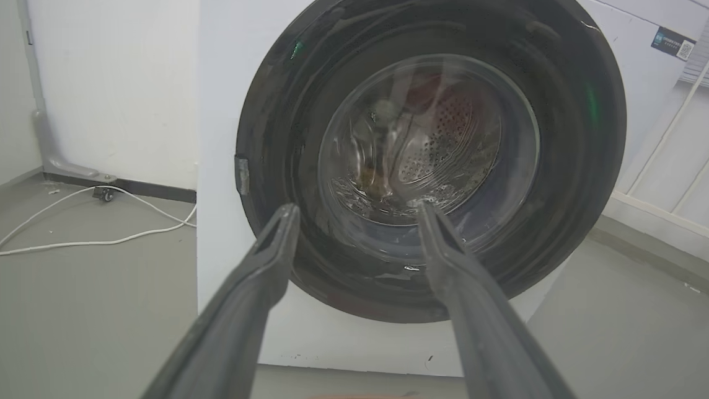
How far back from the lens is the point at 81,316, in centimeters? Roughly 66.8 cm from the viewpoint.
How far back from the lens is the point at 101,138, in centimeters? Roughly 101.4 cm from the viewpoint.
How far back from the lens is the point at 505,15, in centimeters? Roughly 31.7 cm from the viewpoint.
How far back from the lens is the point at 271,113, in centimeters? Roughly 33.6 cm from the viewpoint.
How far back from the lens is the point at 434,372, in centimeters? Roughly 64.8 cm from the viewpoint.
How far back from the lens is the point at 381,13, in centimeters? Roughly 31.1 cm from the viewpoint.
